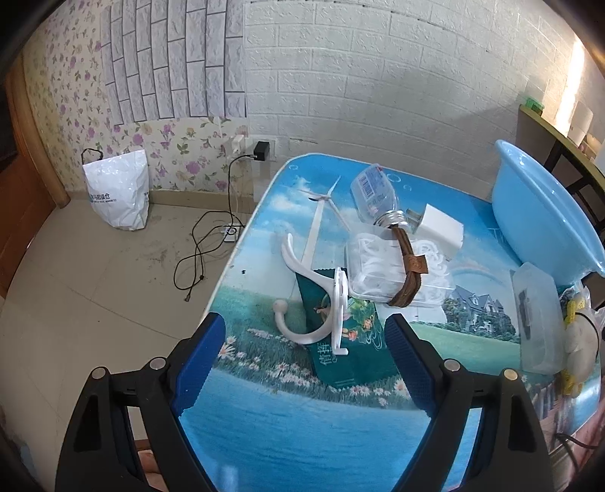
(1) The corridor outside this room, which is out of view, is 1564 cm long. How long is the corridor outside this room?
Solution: 1564 cm
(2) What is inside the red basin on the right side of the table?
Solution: The basin is blue, not red.
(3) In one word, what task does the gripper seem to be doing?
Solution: Grasping
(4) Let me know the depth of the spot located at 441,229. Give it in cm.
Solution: Approximately 18.0 cm.
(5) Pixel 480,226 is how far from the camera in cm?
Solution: Approximately 23.0 cm.
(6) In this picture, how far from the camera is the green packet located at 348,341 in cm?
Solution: Approximately 13.4 cm.
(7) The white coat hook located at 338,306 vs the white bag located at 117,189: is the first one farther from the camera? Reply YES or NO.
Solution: NO.
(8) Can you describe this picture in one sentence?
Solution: A two-fingered gripper reaches over a table with a printed landscape cover, which holds a white hook-shaped object, a green packet, clear plastic containers and a blue basin, with a patterned wall and tiled floor behind.
